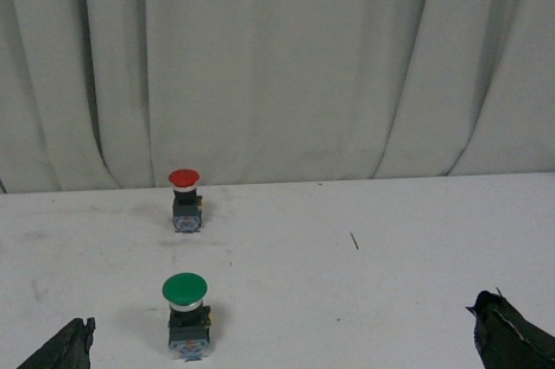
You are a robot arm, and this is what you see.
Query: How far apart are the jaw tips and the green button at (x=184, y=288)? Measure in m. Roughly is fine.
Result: 0.31
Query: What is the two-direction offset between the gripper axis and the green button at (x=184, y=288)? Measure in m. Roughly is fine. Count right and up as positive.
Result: -0.04, -0.19
